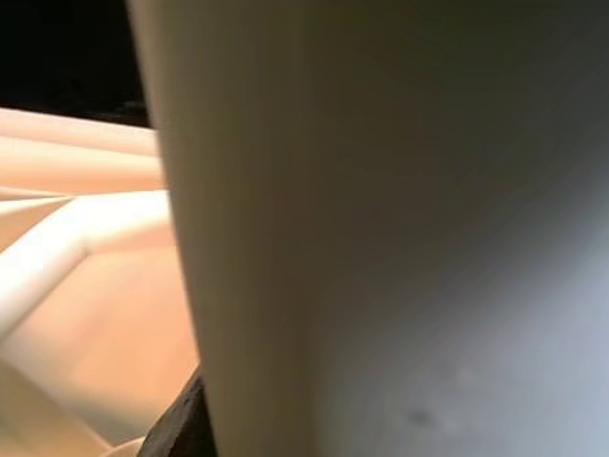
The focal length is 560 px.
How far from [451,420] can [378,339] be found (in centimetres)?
1.1

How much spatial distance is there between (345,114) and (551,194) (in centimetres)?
1.9

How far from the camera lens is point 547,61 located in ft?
0.142

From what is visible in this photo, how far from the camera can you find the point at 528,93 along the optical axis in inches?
1.73

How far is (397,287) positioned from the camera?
0.169 ft

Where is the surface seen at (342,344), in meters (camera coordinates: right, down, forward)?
(0.004, 0.011, 0.054)

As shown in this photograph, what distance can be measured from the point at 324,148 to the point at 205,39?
0.015 metres

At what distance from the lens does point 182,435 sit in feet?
0.213

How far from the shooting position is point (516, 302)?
50 millimetres

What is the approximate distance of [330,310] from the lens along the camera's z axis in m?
0.054

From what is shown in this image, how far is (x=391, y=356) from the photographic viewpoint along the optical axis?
0.174 feet

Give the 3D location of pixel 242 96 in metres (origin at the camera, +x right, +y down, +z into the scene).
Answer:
(-0.005, -0.012, 0.052)

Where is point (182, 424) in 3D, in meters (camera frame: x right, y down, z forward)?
(-0.014, 0.023, 0.066)

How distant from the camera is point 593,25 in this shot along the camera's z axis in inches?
1.66

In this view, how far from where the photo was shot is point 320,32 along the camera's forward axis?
48 mm

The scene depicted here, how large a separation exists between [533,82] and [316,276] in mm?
25
